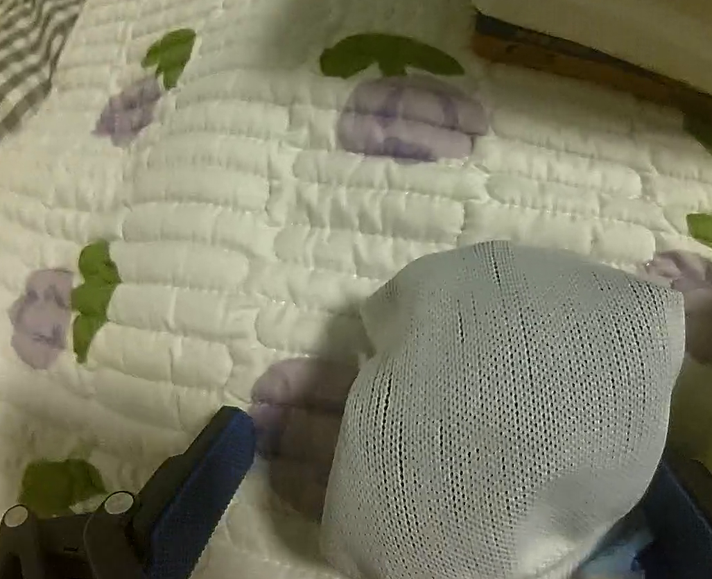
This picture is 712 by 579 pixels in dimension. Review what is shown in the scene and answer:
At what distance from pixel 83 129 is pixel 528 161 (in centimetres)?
20.0

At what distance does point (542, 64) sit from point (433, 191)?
0.07 metres

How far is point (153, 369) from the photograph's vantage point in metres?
0.12

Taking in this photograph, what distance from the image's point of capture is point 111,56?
17.7cm

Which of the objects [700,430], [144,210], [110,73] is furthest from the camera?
[110,73]

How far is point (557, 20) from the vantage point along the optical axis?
0.358 ft

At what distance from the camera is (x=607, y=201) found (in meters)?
0.12

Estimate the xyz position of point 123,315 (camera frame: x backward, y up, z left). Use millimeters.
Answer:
(-128, -8, 79)

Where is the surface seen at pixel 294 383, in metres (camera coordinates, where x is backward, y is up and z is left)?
(-0.112, -0.025, 0.017)

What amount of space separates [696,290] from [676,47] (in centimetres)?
8.5

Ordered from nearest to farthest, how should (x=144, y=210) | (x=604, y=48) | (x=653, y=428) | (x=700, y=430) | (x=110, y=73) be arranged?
1. (x=653, y=428)
2. (x=700, y=430)
3. (x=604, y=48)
4. (x=144, y=210)
5. (x=110, y=73)

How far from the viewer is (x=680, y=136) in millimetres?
127

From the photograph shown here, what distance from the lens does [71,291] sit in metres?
0.14

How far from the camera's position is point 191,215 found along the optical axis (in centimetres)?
13.6

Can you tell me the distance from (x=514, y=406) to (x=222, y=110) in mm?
142

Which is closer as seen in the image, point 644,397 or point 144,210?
point 644,397

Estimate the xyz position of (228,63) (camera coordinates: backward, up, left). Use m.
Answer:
(-0.153, 0.091, 0.056)

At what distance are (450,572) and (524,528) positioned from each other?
0.02 meters

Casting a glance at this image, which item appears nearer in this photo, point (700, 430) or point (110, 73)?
point (700, 430)

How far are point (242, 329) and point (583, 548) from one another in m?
0.10

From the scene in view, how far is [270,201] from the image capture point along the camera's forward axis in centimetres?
13.3

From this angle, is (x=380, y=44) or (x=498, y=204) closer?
(x=498, y=204)

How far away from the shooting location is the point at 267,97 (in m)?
0.14
